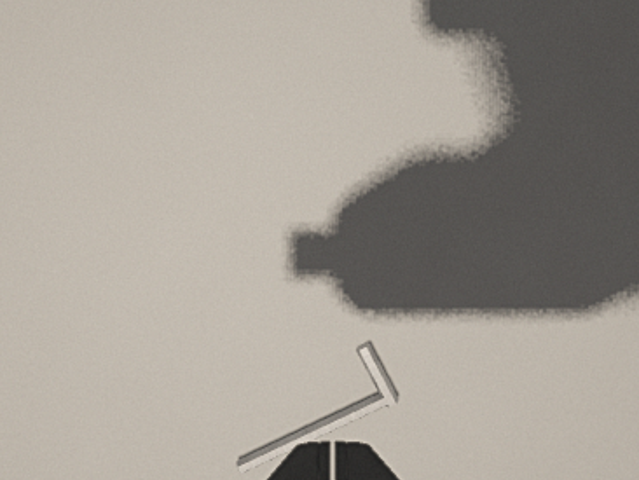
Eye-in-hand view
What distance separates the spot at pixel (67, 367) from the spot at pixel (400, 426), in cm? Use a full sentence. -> The straight-line distance between the spot at pixel (67, 367) and the spot at pixel (400, 426) is 10.9 cm.
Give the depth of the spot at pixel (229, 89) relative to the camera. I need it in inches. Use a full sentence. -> The spot at pixel (229, 89) has a depth from the camera of 7.9 in.
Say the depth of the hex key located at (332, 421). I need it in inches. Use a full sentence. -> In camera coordinates, the hex key located at (332, 421) has a depth of 8.5 in.
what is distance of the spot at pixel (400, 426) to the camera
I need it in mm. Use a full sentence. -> In camera coordinates, the spot at pixel (400, 426) has a depth of 220 mm.
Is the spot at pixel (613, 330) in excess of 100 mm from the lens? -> Yes.
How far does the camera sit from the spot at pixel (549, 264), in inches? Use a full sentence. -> The distance from the camera to the spot at pixel (549, 264) is 8.2 in.
